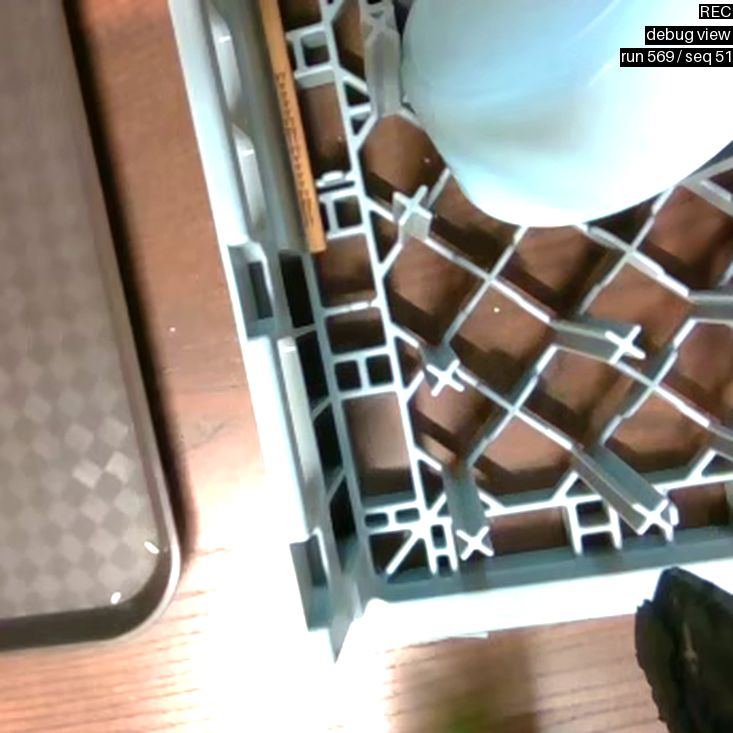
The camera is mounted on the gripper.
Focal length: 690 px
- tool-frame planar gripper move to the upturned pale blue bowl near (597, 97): Right by 7.8 centimetres, then up by 6.4 centimetres
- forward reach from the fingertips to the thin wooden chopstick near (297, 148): 22.2 centimetres
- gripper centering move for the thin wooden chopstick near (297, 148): Right by 0.1 centimetres, then up by 4.1 centimetres
